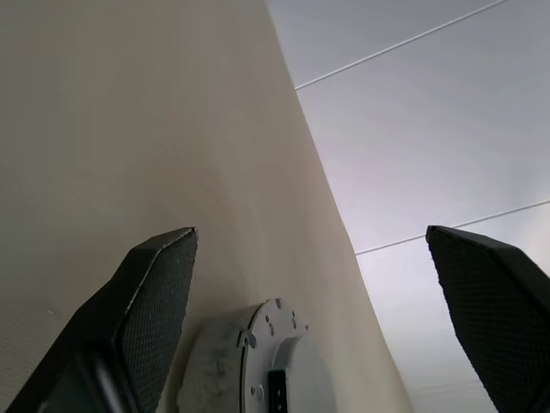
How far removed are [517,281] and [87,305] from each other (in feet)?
0.270

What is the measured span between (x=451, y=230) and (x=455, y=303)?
20 mm

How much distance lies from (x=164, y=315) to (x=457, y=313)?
74 millimetres

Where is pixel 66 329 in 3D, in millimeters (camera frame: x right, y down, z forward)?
(-37, 21, 60)

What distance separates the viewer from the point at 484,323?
0.249ft

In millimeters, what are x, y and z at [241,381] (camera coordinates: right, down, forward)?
(-13, 69, 136)

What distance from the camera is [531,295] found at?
61mm

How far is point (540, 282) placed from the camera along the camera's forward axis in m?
0.063

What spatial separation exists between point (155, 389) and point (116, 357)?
0.020 m

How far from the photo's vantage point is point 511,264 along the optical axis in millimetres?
68

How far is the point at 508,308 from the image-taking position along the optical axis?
0.067m

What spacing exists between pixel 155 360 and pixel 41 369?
0.021 metres

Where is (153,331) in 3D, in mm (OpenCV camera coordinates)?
(-24, 25, 69)

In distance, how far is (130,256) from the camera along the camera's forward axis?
74 millimetres

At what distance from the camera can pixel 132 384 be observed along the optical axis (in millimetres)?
61

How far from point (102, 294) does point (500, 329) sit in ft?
0.268

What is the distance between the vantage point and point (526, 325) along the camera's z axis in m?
0.063

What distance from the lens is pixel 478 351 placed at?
0.079 meters
